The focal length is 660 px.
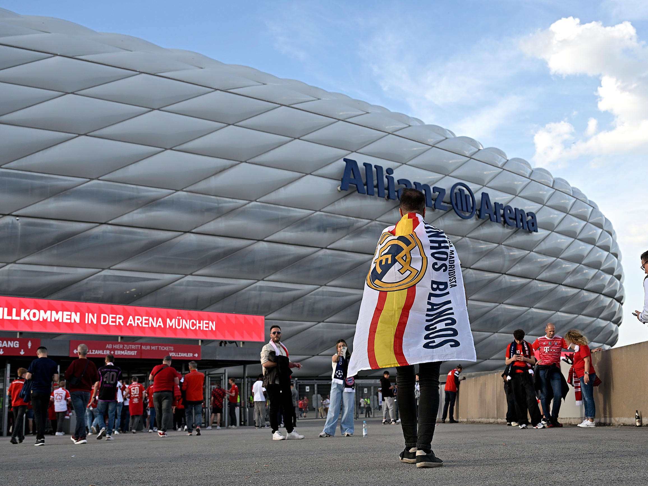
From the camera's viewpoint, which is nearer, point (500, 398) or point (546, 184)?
point (500, 398)

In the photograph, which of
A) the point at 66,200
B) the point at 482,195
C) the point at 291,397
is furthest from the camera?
the point at 482,195

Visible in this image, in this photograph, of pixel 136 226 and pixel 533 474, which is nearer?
pixel 533 474

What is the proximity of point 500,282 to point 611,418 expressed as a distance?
55.4 ft

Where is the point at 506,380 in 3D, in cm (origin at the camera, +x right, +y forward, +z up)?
(228, 824, -172)

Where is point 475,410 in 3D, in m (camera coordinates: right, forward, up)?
(2.81, 12.18, -3.10)

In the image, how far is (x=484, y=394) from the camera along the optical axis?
1160 cm

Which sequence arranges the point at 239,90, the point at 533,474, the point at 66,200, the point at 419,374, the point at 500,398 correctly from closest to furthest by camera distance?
the point at 533,474 < the point at 419,374 < the point at 500,398 < the point at 66,200 < the point at 239,90

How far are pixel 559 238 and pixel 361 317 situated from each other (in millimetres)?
25293

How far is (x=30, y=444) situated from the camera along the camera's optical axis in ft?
29.5

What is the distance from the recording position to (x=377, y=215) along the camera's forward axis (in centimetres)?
2105

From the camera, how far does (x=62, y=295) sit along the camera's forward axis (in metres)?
16.6

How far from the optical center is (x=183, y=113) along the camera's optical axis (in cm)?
1855

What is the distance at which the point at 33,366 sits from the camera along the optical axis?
8740 millimetres

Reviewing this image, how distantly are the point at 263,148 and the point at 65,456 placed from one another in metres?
14.8

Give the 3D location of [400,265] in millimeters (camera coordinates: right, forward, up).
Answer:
(380, 3278, -111)

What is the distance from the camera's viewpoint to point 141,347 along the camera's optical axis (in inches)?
585

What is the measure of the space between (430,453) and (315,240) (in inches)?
654

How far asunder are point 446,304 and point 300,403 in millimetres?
18946

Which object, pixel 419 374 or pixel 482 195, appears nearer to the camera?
pixel 419 374

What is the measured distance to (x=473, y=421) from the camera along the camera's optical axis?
483 inches

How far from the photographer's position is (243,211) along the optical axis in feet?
60.8

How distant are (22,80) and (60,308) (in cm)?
586
